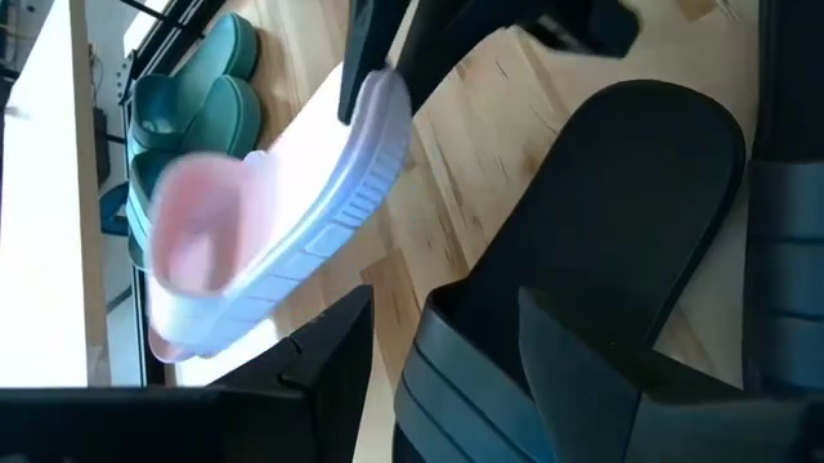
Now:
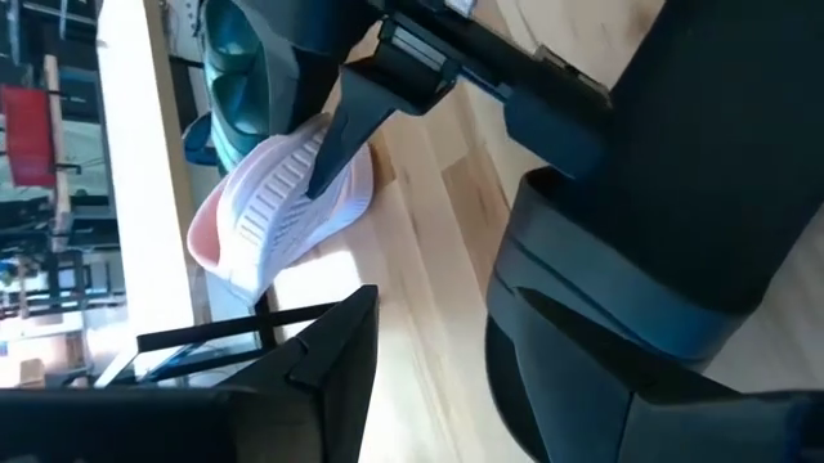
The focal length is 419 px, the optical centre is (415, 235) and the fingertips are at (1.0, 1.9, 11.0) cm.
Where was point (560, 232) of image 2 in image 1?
[459, 351]
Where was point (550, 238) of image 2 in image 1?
[449, 355]
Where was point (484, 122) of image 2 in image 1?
[401, 231]
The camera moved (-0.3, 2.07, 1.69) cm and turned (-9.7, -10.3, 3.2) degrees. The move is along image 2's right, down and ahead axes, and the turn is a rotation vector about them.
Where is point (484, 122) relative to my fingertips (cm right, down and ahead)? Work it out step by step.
In image 1: (401, 231)
Lens distortion: small
With the camera's turn undone = (401, 231) rotated by (9.7, 10.3, -3.2) degrees = (475, 157)
Shift in y = 157 - 122 = 35 px
Pixels from centre = 157 - 235 = -78 px
Depth = (focal length * move down - pixels from centre * move ahead) / shift = (419 * 2.07 - (-78) * 1.69) / 35 = (867.33 - (-131.82)) / 35 = 999.15 / 35 = 28.5 cm
Right of the camera = (x - centre x) * depth / focal length = (484 - 415) * 28.5 / 419 = 4.7 cm
Down from the camera = (y - centre y) * depth / focal length = (122 - 235) * 28.5 / 419 = -7.7 cm
From the fingertips = (right, down, depth) - fingertips = (4.7, -7.7, 28.5) - (1.0, 1.9, 11.0) = (3.7, -9.6, 17.5) cm
Between the fingers? no
